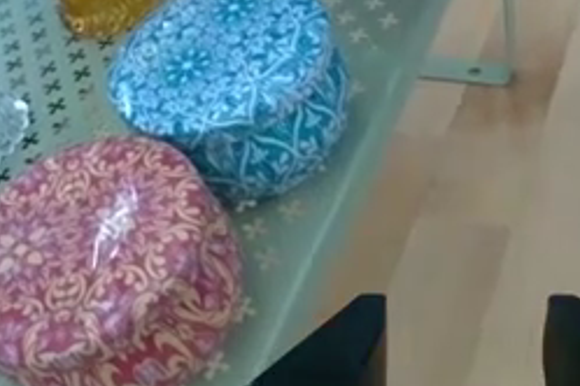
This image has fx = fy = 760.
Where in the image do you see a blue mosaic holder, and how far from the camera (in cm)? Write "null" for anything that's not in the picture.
column 224, row 73, 19 centimeters

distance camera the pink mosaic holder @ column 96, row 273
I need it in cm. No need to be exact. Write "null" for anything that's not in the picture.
About 16 centimeters from the camera.

